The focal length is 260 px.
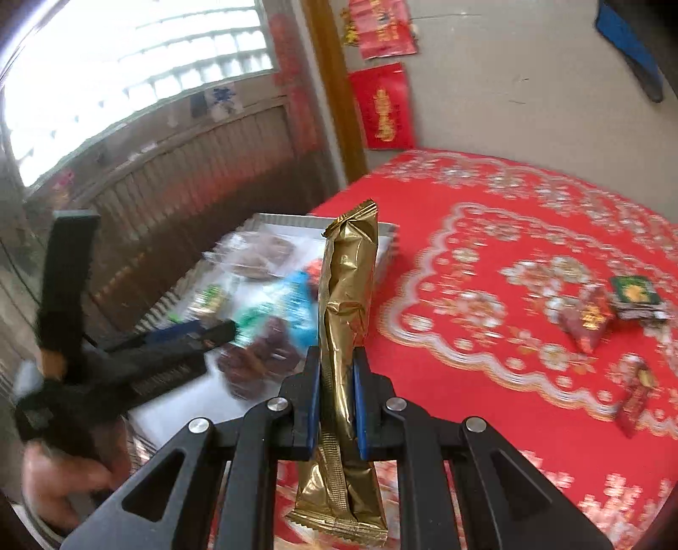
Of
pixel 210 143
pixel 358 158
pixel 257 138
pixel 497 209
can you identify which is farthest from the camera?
pixel 358 158

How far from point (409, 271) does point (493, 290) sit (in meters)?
0.094

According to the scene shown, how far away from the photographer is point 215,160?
1.508ft

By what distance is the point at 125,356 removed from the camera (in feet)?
0.333

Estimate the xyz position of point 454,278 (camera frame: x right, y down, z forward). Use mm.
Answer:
(124, -8, 255)

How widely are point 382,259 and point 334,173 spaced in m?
0.587

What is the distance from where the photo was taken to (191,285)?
0.309m

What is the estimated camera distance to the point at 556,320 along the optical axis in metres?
0.183

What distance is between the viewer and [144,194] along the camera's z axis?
0.365m

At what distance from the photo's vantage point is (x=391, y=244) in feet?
0.902

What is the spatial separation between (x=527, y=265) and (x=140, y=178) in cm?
61.1

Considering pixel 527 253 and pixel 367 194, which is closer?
pixel 527 253

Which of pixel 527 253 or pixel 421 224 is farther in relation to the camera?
pixel 421 224

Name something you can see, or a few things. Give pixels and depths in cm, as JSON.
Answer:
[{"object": "red patterned tablecloth", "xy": [487, 253], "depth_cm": 27.0}, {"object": "long gold foil snack bar", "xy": [345, 321], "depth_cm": 12.0}]

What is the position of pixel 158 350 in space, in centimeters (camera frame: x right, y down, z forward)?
(-9.9, 3.6, 11.8)

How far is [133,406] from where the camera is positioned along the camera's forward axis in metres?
0.081

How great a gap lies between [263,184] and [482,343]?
56.8 cm

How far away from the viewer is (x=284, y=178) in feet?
2.023
